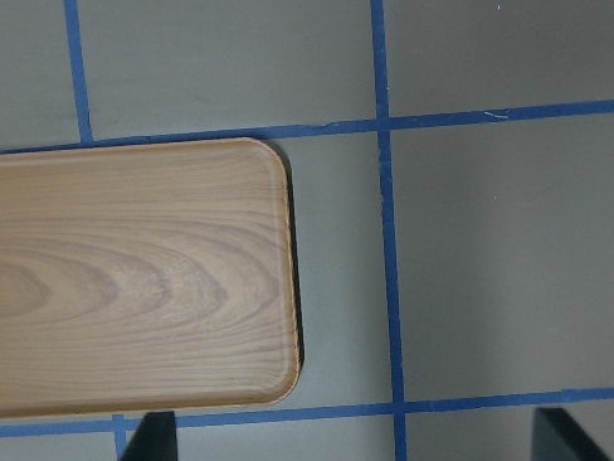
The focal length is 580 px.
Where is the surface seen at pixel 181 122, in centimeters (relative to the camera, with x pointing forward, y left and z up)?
(47.6, 10.3, 8.8)

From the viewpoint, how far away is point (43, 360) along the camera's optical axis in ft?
1.655

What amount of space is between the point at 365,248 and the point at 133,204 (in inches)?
7.72

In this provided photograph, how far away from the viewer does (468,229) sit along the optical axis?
485 mm

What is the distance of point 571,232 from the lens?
48.3cm

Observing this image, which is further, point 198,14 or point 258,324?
point 258,324

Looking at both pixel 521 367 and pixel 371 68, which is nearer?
pixel 371 68

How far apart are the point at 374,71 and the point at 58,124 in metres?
0.262

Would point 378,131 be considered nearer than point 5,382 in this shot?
Yes

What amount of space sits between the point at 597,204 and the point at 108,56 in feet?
1.367

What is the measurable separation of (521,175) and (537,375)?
0.563ft

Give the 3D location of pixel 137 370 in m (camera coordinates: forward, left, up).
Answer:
(0.505, 0.146, -0.121)

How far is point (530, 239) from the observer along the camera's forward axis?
485 millimetres

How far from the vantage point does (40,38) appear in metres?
0.468

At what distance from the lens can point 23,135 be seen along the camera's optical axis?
47.9 cm

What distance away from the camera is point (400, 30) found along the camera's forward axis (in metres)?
0.463

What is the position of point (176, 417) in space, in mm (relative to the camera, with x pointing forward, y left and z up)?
(512, 113, -162)

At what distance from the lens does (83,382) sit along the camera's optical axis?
0.507 m

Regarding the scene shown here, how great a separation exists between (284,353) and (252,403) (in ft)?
0.170

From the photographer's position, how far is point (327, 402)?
1.665ft

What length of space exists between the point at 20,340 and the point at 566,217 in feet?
1.548
